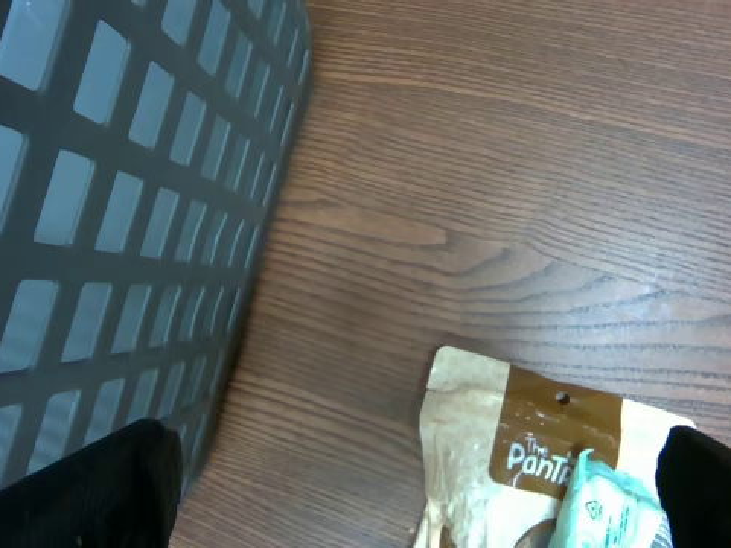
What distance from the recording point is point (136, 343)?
195 millimetres

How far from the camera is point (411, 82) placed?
318mm

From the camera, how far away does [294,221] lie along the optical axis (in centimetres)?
32.9

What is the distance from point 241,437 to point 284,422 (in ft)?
0.101

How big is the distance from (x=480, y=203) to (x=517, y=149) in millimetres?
40

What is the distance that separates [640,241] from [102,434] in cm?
28.5

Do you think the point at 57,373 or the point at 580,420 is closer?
the point at 57,373

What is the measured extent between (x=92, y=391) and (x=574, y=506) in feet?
0.725

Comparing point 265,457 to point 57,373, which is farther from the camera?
point 265,457

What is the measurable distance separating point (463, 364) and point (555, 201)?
113 mm

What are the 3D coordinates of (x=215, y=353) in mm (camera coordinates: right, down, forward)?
(-81, 43, 277)

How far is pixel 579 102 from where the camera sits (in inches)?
11.52

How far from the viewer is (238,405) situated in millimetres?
329

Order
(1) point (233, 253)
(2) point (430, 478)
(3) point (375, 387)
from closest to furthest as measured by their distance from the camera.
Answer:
(1) point (233, 253) < (2) point (430, 478) < (3) point (375, 387)

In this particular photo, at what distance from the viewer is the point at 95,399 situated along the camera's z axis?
180 mm

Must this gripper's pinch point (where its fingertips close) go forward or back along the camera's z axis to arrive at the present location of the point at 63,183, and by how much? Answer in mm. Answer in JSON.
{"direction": "forward", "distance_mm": 46}

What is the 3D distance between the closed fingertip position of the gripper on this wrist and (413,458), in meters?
0.223

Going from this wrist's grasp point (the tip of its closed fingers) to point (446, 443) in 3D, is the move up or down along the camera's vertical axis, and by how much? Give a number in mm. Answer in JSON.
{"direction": "down", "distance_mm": 62}

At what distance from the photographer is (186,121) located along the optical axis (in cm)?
18.6

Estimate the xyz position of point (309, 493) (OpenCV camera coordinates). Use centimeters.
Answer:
(-3.4, 13.9, 31.5)

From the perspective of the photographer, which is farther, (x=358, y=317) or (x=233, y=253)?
(x=358, y=317)

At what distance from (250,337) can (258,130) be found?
0.141 meters

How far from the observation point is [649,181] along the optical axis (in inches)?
11.03

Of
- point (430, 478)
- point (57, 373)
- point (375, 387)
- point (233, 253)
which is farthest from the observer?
point (375, 387)

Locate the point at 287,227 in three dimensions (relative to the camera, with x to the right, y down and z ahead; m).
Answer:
(-0.050, -0.030, 0.330)

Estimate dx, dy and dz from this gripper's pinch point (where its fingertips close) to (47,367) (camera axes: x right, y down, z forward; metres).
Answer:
(-0.101, -0.006, 0.059)

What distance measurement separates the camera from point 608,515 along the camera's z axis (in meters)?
0.236
